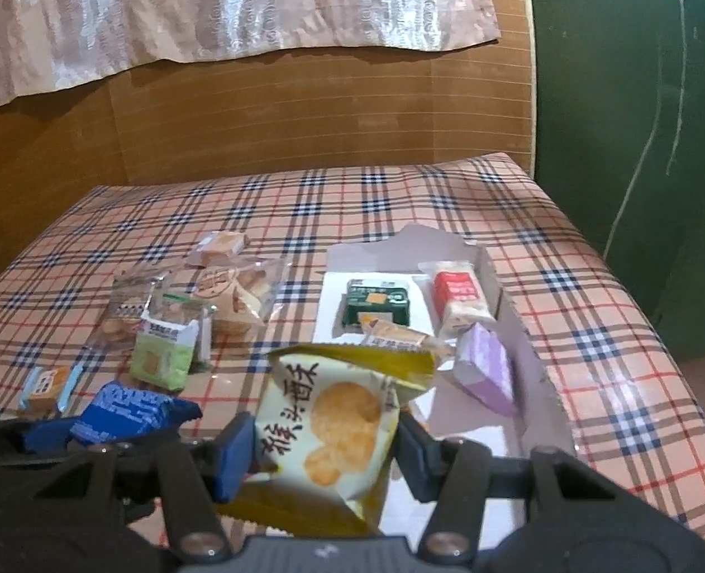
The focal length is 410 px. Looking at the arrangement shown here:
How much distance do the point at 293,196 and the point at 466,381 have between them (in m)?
0.439

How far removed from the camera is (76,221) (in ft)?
2.107

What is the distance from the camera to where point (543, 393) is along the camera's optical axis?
0.250 metres

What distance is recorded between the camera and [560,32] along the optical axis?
703mm

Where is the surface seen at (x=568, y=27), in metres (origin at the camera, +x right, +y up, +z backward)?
(0.458, 0.553, -0.666)

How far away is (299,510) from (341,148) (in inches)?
35.02

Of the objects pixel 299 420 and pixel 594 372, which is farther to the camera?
pixel 594 372

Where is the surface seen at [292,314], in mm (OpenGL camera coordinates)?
(-58, -27, -402)

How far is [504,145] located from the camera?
0.935 m

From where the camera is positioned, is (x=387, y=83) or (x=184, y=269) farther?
(x=387, y=83)

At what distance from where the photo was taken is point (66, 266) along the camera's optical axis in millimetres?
503

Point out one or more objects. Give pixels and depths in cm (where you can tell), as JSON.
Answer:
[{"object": "yellow cracker packet", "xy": [328, 430], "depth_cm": 13.0}, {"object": "purple packet", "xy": [487, 368], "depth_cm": 27.8}, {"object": "green packet", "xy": [376, 307], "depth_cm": 36.2}, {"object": "blue packet", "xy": [133, 410], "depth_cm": 17.8}, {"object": "white shallow box", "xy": [373, 268]}, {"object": "red-and-white packet", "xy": [457, 290], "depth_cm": 37.2}]

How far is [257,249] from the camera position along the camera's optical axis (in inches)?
20.18

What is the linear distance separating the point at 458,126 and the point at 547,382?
81.2cm

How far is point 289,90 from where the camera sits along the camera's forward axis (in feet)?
2.740

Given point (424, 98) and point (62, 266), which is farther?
point (424, 98)

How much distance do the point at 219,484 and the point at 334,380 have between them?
6.0 centimetres

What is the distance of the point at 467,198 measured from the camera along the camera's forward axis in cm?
59.6
